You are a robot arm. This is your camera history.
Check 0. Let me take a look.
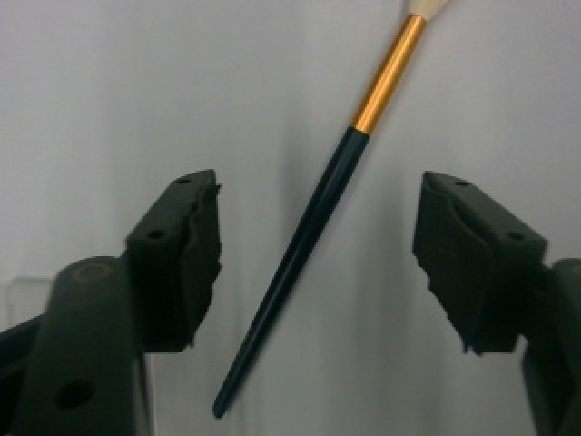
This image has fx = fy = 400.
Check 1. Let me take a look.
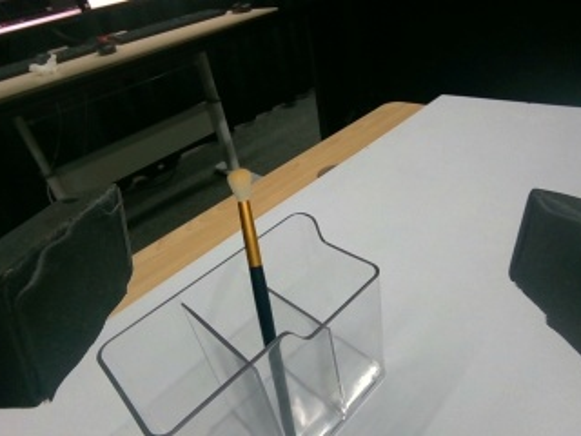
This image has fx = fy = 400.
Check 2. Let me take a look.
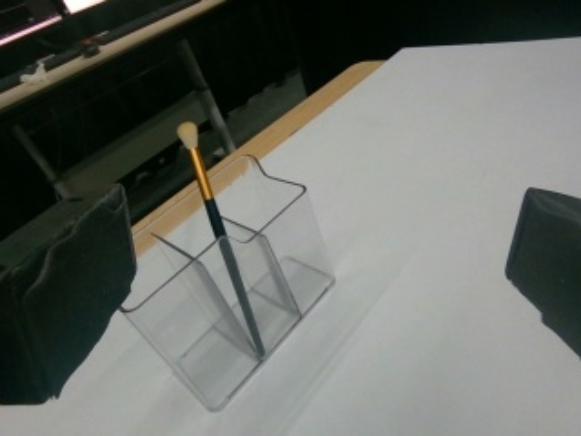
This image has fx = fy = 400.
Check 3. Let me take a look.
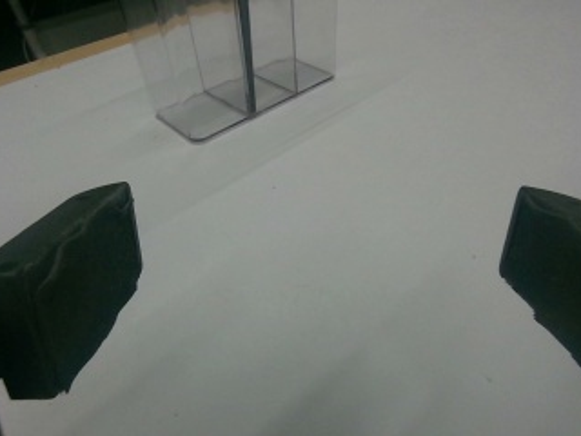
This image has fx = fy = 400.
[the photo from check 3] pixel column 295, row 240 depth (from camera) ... 18.1cm
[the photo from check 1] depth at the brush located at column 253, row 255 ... 20.8cm
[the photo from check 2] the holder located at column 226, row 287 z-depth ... 22.0cm
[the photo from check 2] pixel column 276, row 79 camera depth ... 269.9cm
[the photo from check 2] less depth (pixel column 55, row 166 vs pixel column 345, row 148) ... pixel column 345, row 148
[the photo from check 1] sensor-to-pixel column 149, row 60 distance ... 103.7cm
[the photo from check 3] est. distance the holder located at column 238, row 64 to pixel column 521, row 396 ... 21.4cm
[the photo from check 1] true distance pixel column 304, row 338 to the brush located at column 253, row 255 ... 5.6cm
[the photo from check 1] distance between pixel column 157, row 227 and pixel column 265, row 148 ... 78.4cm
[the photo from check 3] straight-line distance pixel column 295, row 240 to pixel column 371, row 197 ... 4.8cm
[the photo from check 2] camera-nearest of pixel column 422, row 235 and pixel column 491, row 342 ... pixel column 491, row 342
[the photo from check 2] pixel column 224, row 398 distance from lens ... 24.5cm
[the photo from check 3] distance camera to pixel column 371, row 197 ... 19.9cm
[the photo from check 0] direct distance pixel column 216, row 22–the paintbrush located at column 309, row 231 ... 7.5cm
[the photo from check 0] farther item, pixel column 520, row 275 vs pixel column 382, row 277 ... pixel column 382, row 277
